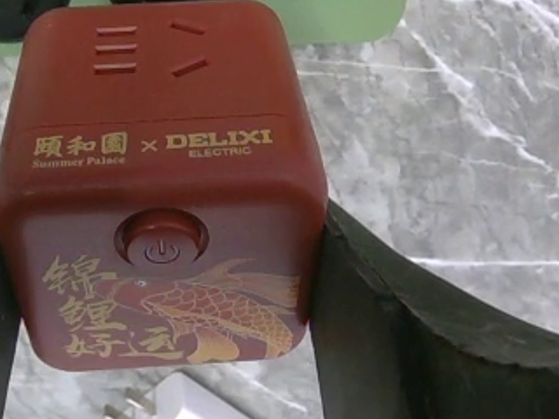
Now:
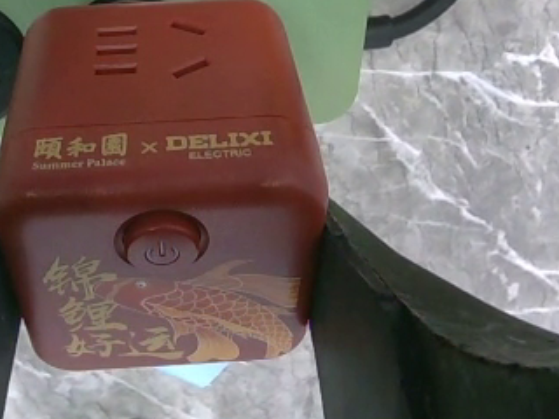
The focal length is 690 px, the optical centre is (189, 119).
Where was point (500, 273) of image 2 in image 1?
out of view
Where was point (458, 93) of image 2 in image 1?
[512, 19]
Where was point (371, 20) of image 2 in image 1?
out of view
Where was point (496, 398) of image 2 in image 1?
on the gripper
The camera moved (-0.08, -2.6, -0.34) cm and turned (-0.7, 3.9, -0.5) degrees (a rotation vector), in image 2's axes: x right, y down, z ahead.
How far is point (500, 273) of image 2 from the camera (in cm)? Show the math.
Match in image 1: out of view, so can't triangulate
Depth by eye ≈ 27.9 cm
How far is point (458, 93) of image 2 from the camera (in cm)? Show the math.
Match in image 1: (512, 19)
Lens distortion: small
Corrected for the turn = (512, 19) rotated by (0.7, -3.9, 0.5) degrees = (458, 16)
Disparity in y = 16 - 93 = -77 px
Pixels from centre = 16 - 119 = -103 px
Depth = (focal length * move down - pixels from centre * move ahead) / disparity = (690 * (-2.6) - (-103) * (-0.34)) / (-77) = (-1794 - 35.02) / (-77) = -1829.02 / (-77) = 23.8 cm
